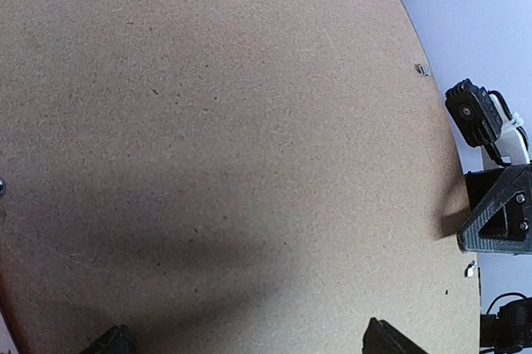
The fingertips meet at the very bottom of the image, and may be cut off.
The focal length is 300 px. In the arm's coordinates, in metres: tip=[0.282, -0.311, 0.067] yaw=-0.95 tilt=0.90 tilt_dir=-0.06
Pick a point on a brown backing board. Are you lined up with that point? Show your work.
Brown backing board: at (221, 149)
Going straight down, the gripper lands at: (199, 325)
Error right in the image ≈ 0.010 m
Error up in the image ≈ 0.080 m
Image right, in the arm's axes = (cos(yaw), sin(yaw)) = (cos(-0.95), sin(-0.95)) = (0.582, -0.813)
Image up, in the arm's axes = (-sin(yaw), cos(yaw)) = (0.813, 0.582)
Move = error right * image right + error up * image up = 0.010 * (0.582, -0.813) + 0.080 * (0.813, 0.582) = (0.071, 0.038) m
Goal = tip + move = (0.282, -0.311) + (0.071, 0.038) = (0.353, -0.273) m
Distance to move = sqrt(0.071^2 + 0.038^2) = 0.081 m
Lined up (within 0.02 m)? 0.081 >= 0.02, so no
